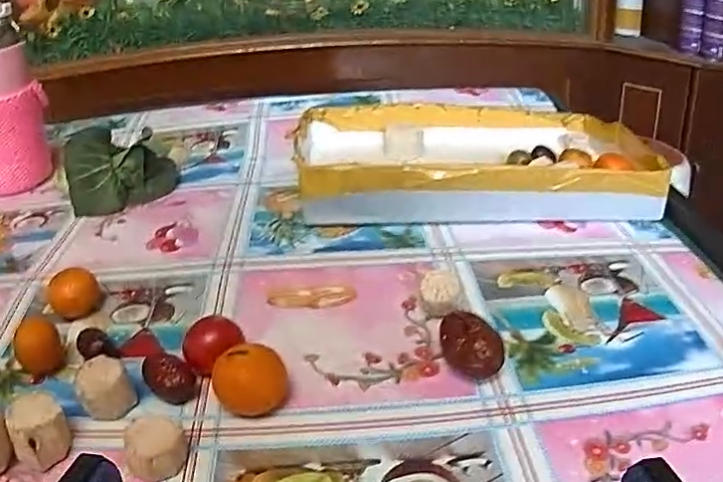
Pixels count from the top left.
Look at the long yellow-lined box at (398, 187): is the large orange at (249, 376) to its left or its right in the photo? left
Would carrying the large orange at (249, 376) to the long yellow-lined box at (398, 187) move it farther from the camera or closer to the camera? farther
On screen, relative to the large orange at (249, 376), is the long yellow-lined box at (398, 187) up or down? up
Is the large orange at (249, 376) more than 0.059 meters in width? no
